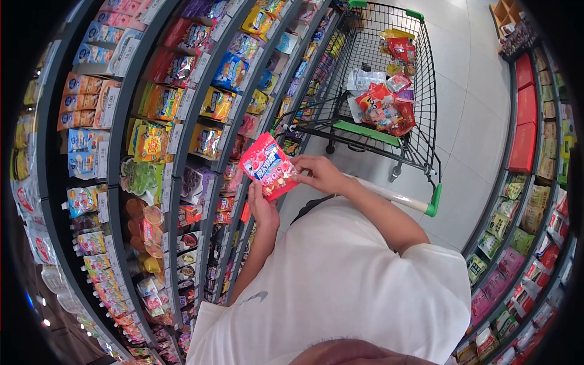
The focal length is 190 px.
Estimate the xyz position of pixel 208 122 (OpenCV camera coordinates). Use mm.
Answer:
(-385, -296, 735)

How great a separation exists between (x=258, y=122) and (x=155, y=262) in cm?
82.0

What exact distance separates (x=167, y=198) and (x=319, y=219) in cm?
52.0

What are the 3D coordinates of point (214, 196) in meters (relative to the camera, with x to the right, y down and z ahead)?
(-0.356, 0.033, 0.773)

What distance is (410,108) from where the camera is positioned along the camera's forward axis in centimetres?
64.5

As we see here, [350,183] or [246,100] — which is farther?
[246,100]

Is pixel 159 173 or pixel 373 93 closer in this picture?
pixel 159 173

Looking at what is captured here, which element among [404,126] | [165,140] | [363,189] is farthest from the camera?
[404,126]

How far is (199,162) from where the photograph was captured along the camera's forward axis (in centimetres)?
75.0

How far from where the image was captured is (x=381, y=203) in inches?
15.20

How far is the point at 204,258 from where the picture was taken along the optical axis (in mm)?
883

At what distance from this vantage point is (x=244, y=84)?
0.62 meters

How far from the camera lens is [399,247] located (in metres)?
0.35

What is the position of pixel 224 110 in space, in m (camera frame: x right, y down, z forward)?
(-0.272, -0.302, 0.642)

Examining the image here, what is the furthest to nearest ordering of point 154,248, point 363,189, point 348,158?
point 348,158
point 154,248
point 363,189

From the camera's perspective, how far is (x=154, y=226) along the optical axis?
22.46 inches

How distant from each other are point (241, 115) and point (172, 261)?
688mm

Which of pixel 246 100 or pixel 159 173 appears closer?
pixel 159 173

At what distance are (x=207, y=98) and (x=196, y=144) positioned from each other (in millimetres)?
194

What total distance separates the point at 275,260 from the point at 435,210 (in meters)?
0.40

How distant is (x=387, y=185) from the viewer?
1221mm

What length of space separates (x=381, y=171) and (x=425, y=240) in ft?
3.35

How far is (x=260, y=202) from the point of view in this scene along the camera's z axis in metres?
0.45
